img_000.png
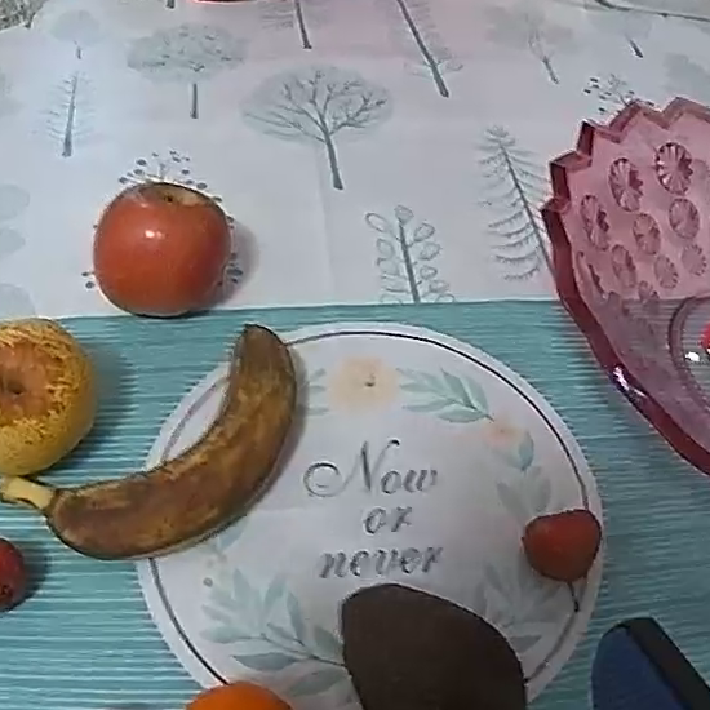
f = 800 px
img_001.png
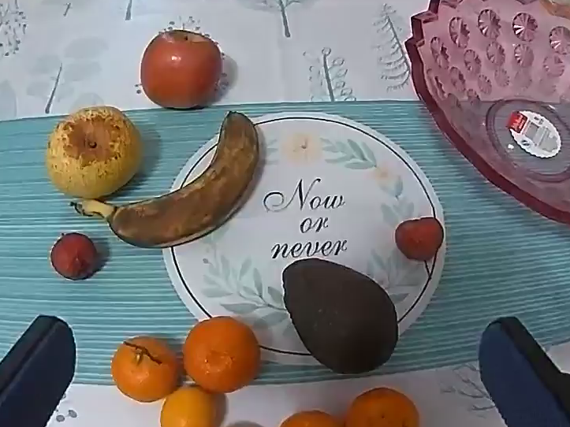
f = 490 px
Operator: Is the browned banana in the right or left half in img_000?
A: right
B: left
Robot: B
